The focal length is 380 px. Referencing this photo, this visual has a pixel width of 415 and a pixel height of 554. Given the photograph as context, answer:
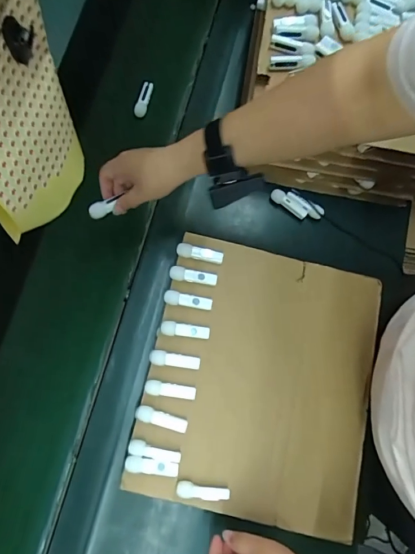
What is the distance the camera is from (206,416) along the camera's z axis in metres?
0.48

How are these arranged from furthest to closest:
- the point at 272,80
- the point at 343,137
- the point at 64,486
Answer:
the point at 272,80 → the point at 64,486 → the point at 343,137

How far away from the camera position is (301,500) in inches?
18.60

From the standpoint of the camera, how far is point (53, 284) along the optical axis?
1.801ft

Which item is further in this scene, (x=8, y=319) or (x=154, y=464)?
(x=8, y=319)

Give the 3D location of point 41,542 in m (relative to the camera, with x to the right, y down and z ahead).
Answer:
(-0.221, 0.353, 0.482)

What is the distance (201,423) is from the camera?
480mm

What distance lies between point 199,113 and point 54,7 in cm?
67.2

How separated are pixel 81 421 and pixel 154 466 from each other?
0.14 metres

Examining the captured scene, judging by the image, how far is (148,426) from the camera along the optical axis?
0.47 meters

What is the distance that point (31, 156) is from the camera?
221 mm

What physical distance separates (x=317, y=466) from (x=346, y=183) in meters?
0.42

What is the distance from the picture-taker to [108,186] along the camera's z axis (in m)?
0.50

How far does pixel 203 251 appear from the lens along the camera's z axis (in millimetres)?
535

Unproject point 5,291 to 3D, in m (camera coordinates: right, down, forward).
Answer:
(-0.292, 0.022, 0.535)

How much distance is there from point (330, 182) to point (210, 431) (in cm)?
42.0

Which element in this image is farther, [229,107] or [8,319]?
[229,107]

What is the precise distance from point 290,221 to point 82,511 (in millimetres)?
524

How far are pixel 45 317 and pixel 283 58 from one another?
0.51 meters

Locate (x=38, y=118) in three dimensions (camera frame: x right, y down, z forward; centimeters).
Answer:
(-10.0, -9.3, 22.2)

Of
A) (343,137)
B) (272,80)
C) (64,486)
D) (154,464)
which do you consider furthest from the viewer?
(272,80)

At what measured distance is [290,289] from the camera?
55.2cm

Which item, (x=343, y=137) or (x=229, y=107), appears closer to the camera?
(x=343, y=137)
